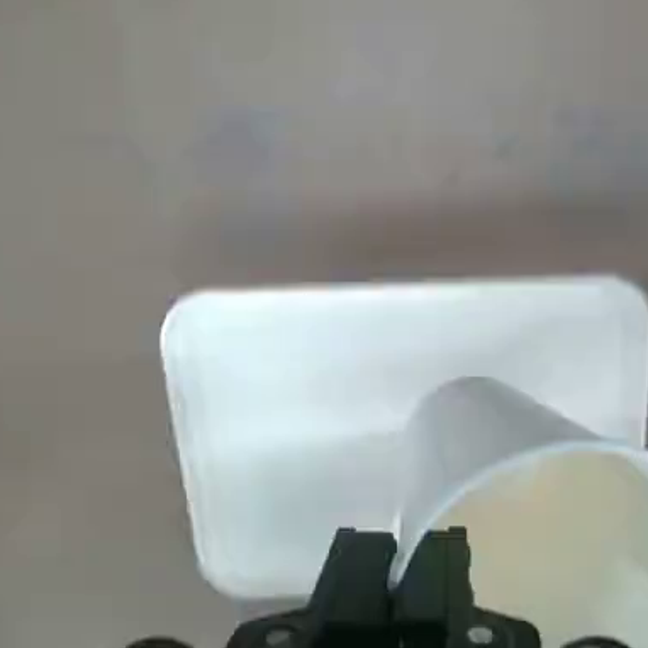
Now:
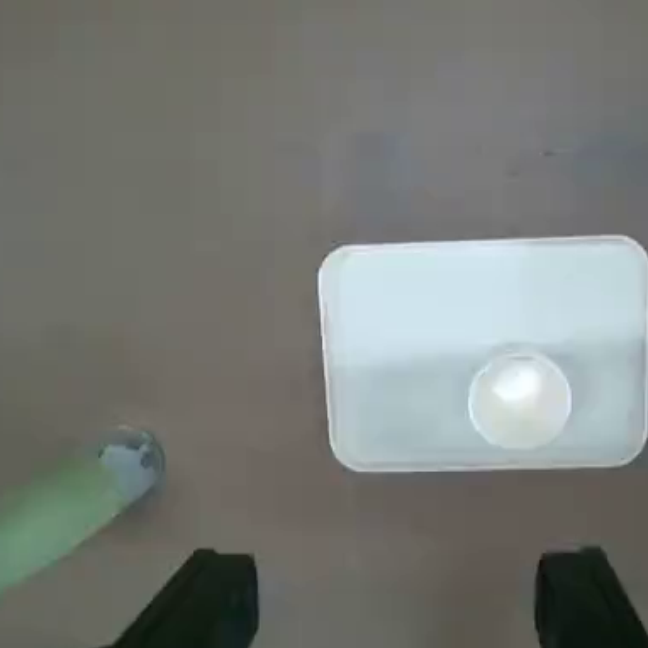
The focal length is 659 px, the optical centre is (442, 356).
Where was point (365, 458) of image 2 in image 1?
[248, 576]
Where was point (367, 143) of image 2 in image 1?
[220, 131]
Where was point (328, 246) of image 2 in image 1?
[170, 293]
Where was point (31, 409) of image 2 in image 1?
out of view
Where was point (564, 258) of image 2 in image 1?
[526, 306]
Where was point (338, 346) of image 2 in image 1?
[199, 433]
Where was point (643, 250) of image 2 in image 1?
[642, 295]
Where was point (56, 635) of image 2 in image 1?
out of view
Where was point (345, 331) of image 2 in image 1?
[207, 412]
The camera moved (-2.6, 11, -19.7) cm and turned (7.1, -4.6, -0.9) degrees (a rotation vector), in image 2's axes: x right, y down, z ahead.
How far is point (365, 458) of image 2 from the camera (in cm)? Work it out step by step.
In image 1: (248, 576)
Lens distortion: small
Corrected for the turn = (248, 576) rotated by (-7.1, 4.6, 0.9) degrees = (292, 663)
Parallax in y = 663 - 458 = 205 px
Pixels from centre = 663 - 356 = 307 px
Depth = (focal length * move down - pixels from centre * move ahead) / parallax = (659 * 11 - 307 * (-19.7)) / 205 = (7249 - (-6047.9)) / 205 = 13296.9 / 205 = 64.9 cm
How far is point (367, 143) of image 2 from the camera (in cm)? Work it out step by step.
In image 1: (220, 131)
Lens distortion: small
Corrected for the turn = (220, 131) rotated by (-7.1, 4.6, 0.9) degrees = (287, 220)
Parallax in x = 287 - 367 = -80 px
Pixels from centre = 287 - 442 = -155 px
Depth = (focal length * move right - pixels from centre * move ahead) / parallax = (659 * (-2.6) - (-155) * (-19.7)) / (-80) = (-1713.4 - 3053.5) / (-80) = -4766.9 / (-80) = 59.6 cm
